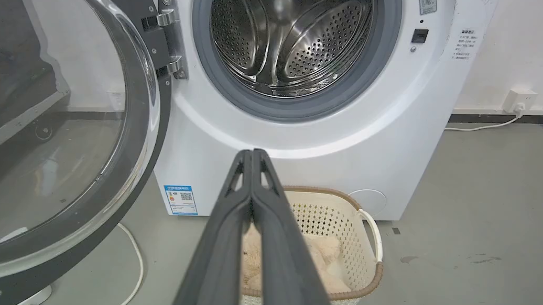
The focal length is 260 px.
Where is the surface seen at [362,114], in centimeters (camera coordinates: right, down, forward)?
(17.6, -7.3, 50.7)

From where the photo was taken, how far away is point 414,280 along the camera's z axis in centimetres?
59.3

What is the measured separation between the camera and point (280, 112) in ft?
1.672

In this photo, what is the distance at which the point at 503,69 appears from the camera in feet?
3.221

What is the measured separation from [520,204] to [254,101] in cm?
85.1

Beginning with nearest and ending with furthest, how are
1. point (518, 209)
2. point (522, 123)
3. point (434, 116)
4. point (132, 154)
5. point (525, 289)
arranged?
1. point (132, 154)
2. point (434, 116)
3. point (525, 289)
4. point (518, 209)
5. point (522, 123)

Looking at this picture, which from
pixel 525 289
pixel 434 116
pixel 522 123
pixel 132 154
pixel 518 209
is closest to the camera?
pixel 132 154

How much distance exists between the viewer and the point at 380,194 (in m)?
0.620

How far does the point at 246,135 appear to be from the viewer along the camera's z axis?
1.763 feet

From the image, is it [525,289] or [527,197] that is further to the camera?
[527,197]

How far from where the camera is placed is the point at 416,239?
0.677 meters

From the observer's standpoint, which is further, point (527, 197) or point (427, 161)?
point (527, 197)

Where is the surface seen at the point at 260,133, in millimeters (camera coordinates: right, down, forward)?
(-25, -39, 534)

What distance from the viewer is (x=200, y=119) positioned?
509 mm

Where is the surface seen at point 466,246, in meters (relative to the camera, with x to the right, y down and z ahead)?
(0.488, 0.236, 0.661)

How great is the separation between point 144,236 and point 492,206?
98.6 cm

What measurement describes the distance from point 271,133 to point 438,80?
312 millimetres

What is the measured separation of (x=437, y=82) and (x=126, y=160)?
0.513 meters

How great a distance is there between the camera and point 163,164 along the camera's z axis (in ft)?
1.852

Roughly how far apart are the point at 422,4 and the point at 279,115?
0.293m

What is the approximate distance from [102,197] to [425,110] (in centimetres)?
53.7

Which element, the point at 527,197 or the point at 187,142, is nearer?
the point at 187,142

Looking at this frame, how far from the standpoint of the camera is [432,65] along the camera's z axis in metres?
0.435
